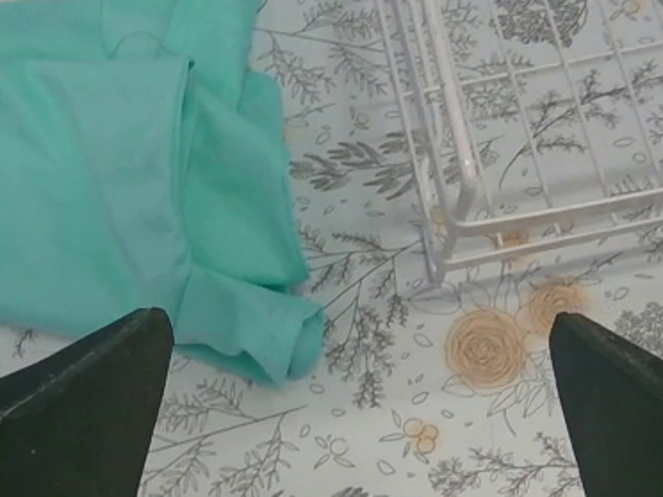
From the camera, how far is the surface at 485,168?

36.3 cm

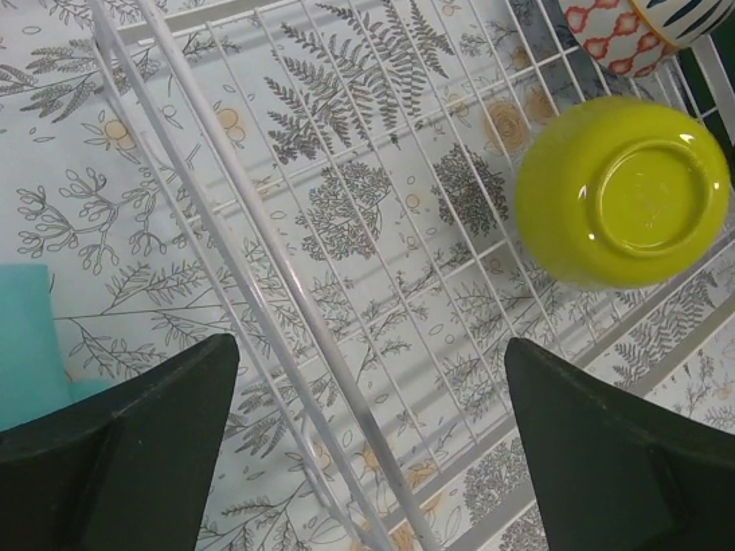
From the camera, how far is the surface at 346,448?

30.2 cm

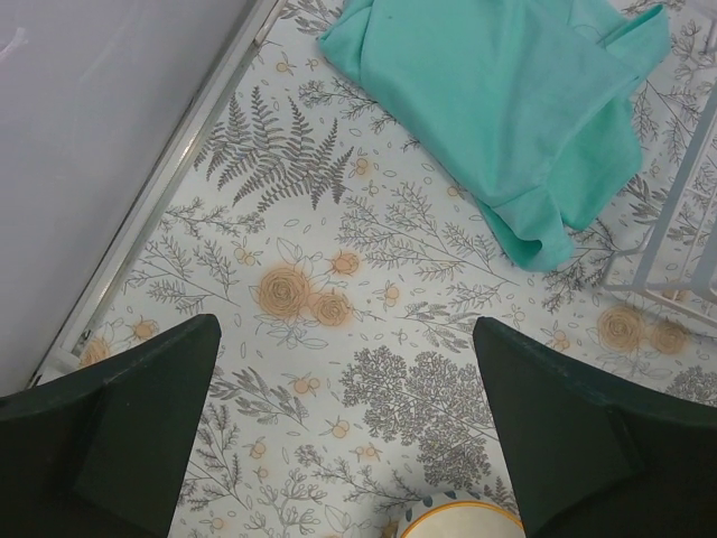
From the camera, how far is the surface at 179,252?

36.3 cm

